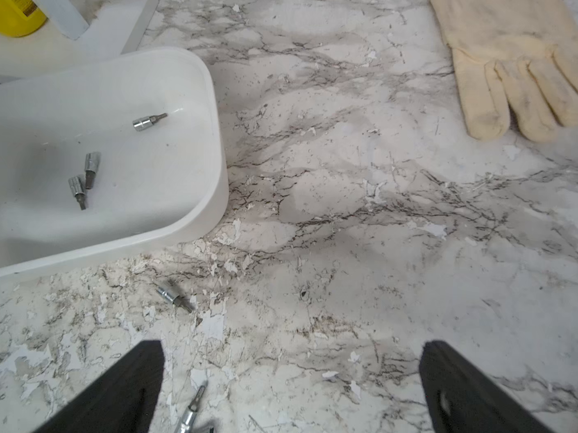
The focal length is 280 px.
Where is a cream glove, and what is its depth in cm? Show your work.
Location: (524, 60)
Edge pixels: (453, 60), (576, 25)
Size in pixels = √((576 − 453)² + (60 − 25)²) = 128 px
Physical size ≈ 12.9 cm
Distance from the camera = focal length × physical size / size in pixels = 280 × 12.9 / 128 = 28.2 cm
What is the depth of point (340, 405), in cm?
20.3
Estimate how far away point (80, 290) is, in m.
0.245
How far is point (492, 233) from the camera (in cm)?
23.3
